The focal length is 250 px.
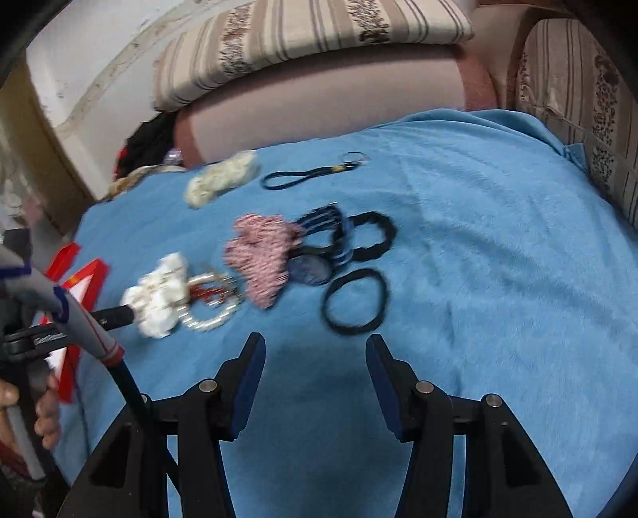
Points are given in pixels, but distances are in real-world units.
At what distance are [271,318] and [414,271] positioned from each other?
0.12m

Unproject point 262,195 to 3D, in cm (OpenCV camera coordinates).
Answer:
(-6.9, -10.5, 30.6)

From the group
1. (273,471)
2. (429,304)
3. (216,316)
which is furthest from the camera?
(216,316)

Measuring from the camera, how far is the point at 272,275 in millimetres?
181

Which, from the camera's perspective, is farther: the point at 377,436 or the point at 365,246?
the point at 365,246

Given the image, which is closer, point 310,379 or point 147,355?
point 310,379

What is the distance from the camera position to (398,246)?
0.20m

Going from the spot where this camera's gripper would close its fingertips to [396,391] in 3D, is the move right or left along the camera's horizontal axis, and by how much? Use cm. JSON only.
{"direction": "right", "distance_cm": 2.7}

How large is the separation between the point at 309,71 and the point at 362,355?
510 mm

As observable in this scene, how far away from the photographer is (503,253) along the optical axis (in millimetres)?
152

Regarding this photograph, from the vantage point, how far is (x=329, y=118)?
16.83 inches

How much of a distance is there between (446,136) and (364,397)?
0.39m

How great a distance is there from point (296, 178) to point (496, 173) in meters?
0.26

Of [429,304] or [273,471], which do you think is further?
[429,304]

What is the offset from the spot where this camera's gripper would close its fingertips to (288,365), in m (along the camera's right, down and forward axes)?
(-0.020, 0.027, 0.033)

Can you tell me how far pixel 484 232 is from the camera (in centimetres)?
16.8

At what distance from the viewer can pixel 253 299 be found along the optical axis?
0.19m

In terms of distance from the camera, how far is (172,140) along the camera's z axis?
0.57 meters

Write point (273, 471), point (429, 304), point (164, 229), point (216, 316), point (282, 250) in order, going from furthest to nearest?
1. point (164, 229)
2. point (216, 316)
3. point (282, 250)
4. point (429, 304)
5. point (273, 471)

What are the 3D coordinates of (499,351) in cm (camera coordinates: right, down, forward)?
(11.8, 4.9, 11.9)

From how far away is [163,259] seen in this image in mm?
204

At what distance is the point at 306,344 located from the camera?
170mm

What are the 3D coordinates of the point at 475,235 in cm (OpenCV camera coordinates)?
(13.3, -3.3, 17.0)

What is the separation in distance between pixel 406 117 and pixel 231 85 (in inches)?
15.14

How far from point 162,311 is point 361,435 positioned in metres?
0.20

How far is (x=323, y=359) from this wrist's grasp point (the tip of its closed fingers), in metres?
0.04

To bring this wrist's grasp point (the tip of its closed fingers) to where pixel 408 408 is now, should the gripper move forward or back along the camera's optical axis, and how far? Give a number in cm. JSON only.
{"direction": "back", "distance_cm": 6.0}
